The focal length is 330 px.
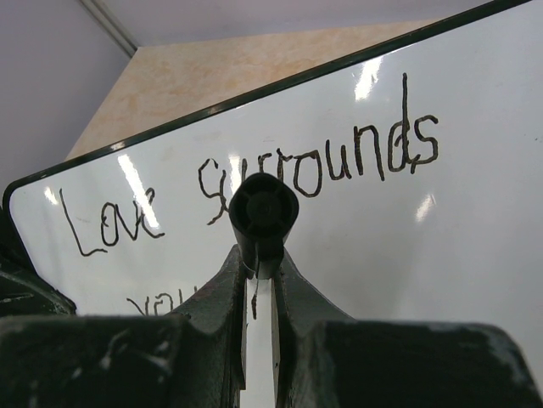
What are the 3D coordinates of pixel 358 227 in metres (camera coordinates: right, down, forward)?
(0.051, 0.012, 0.196)

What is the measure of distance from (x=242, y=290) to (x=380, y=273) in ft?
0.41

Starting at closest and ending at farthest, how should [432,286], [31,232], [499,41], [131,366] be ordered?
[131,366], [499,41], [432,286], [31,232]

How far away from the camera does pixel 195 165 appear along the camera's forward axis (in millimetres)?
213

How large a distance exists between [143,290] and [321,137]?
17.1 cm

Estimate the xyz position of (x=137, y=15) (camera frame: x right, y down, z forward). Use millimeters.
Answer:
(-285, -404, 697)

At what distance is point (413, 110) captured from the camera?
0.568ft

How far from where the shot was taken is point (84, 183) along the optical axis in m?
0.24

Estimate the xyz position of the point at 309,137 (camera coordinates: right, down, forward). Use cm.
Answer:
(2.2, -4.0, 19.1)

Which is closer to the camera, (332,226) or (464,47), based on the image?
(464,47)

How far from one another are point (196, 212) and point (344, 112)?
11.3cm

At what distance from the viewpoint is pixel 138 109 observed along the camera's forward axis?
0.64 meters

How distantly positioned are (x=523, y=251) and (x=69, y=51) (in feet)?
2.74

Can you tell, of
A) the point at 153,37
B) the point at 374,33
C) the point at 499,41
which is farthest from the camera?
the point at 153,37

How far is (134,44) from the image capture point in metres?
0.78

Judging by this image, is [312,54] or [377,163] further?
[312,54]

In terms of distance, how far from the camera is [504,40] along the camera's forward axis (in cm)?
15.5

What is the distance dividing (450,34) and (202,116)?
0.460 feet

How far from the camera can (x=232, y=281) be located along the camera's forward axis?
0.10 metres

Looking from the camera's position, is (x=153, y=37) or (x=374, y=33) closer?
(x=374, y=33)

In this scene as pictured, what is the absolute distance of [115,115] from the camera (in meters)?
0.67

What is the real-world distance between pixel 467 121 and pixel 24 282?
0.33m

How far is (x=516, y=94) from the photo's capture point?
0.16 m
